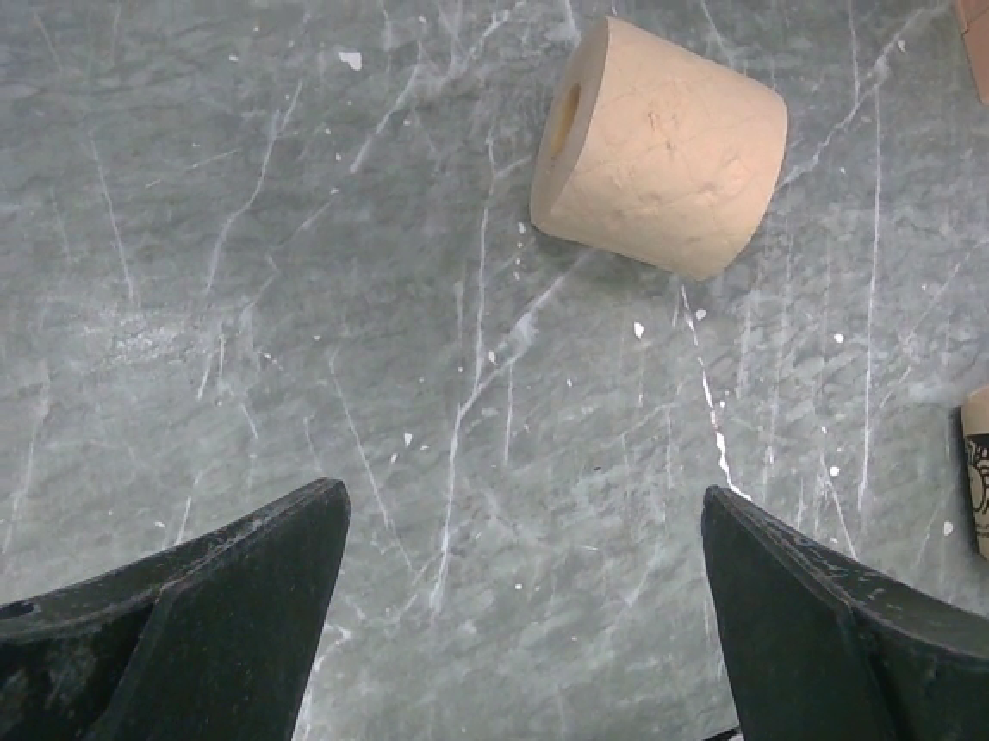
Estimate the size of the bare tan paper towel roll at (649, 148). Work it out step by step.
True span ≈ 13.3 cm
Edge pixels: (551, 116), (773, 190)
Span in the image = sqrt((773 - 551)^2 + (190 - 116)^2) = 234 px
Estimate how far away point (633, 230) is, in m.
0.360
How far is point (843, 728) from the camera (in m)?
0.081
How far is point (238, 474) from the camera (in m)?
0.336
